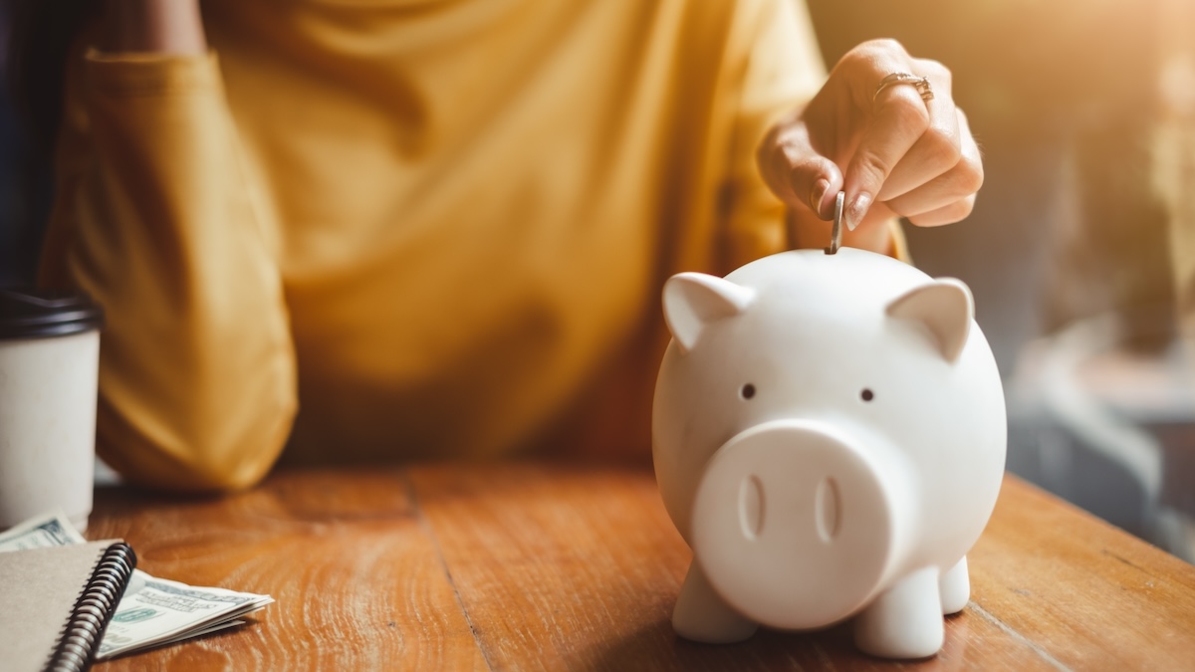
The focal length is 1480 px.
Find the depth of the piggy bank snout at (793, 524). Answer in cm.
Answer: Estimated at 55.9 cm.
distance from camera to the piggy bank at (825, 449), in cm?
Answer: I'd estimate 55.1 cm.
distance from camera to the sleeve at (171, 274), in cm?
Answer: It's about 84.8 cm away.
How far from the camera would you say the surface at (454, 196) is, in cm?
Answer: About 96.3 cm from the camera.
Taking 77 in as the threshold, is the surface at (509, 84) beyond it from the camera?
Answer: no
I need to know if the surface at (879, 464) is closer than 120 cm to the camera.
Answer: yes
